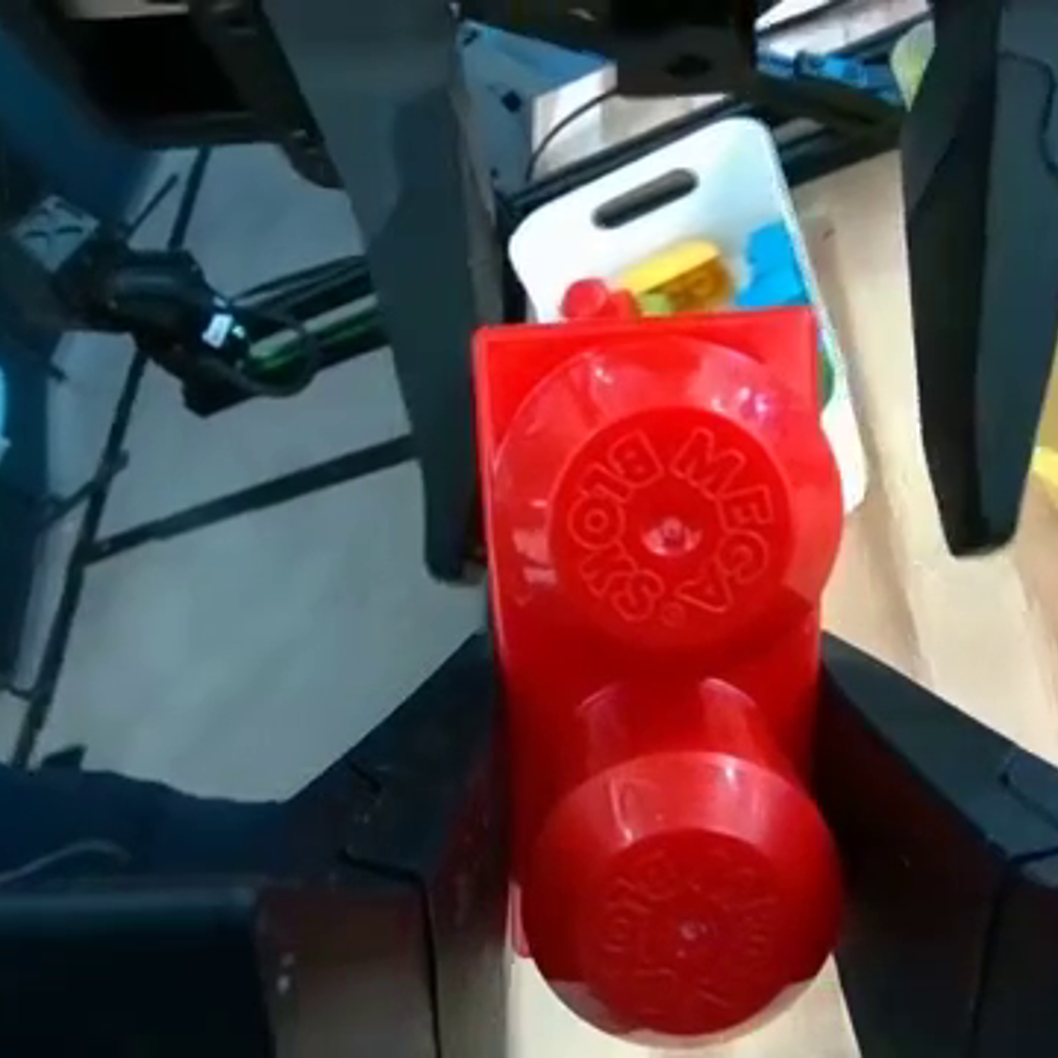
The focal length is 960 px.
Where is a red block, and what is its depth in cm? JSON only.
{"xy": [662, 489], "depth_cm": 6.9}
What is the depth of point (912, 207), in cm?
13.2
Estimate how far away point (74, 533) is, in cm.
232.5
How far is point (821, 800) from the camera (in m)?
0.09
